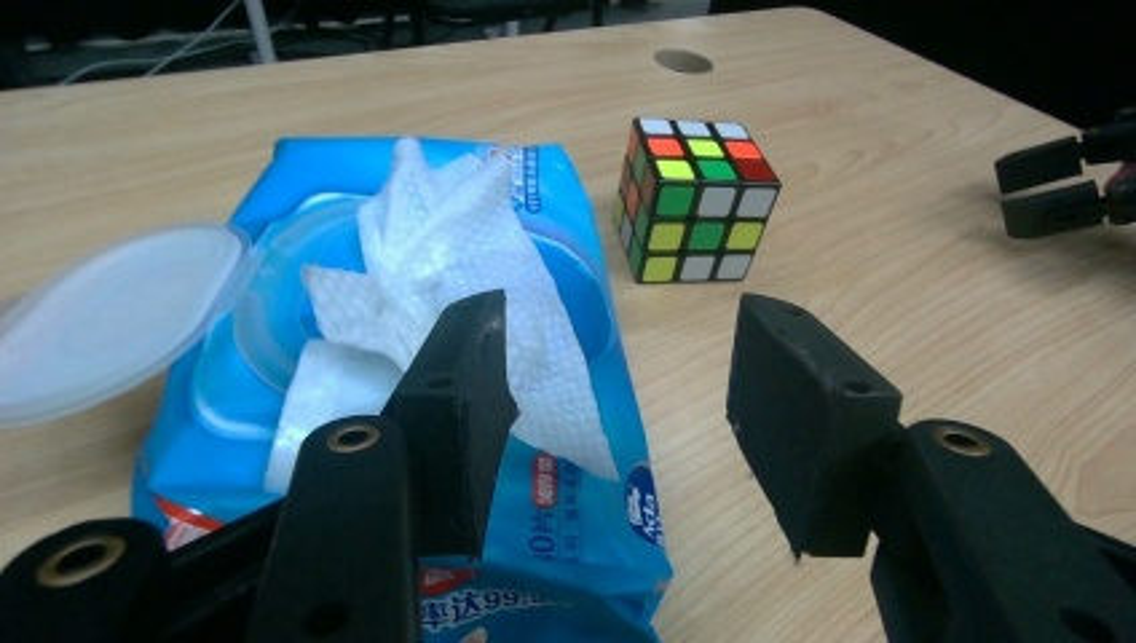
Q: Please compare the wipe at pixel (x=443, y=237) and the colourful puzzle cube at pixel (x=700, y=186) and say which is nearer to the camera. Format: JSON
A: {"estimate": "wipe"}
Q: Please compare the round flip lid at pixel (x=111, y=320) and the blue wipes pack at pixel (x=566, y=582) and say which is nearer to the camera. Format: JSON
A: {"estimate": "blue wipes pack"}
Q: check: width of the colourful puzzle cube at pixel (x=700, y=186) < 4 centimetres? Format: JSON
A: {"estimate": false}
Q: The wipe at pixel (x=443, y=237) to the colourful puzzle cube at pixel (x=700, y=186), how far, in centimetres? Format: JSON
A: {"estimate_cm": 11.7}
